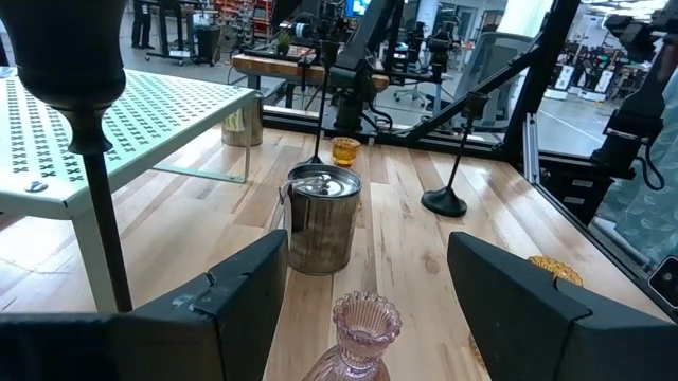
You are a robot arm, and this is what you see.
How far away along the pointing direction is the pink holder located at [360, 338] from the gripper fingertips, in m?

0.054

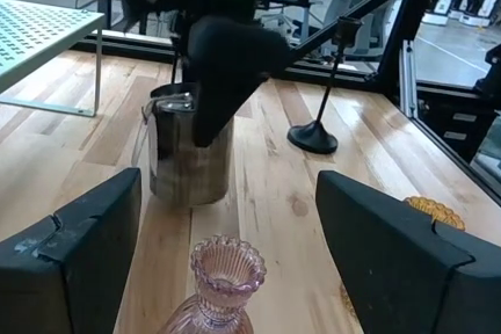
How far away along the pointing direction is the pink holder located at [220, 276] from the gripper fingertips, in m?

0.067

